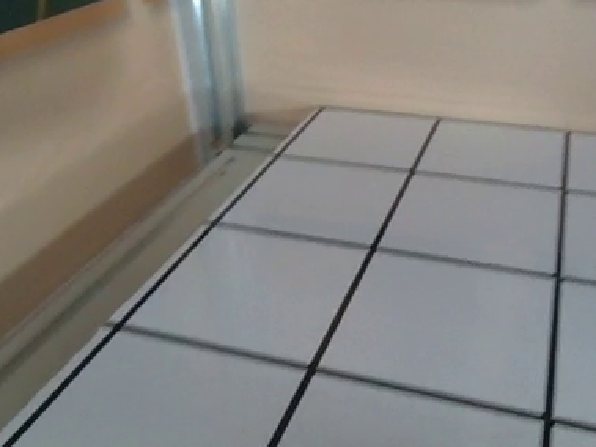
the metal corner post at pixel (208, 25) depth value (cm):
51.8
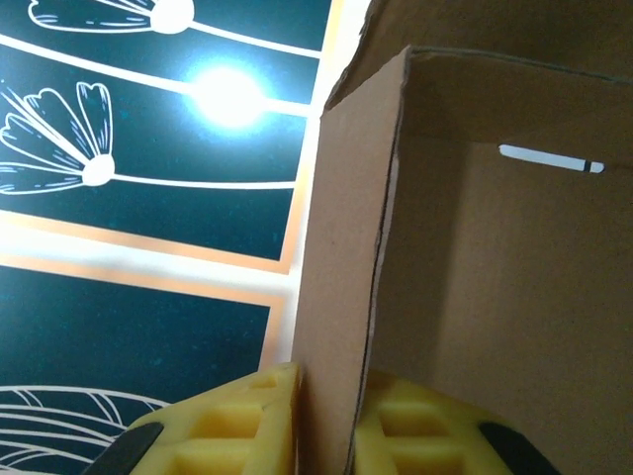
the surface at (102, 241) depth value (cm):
32.4
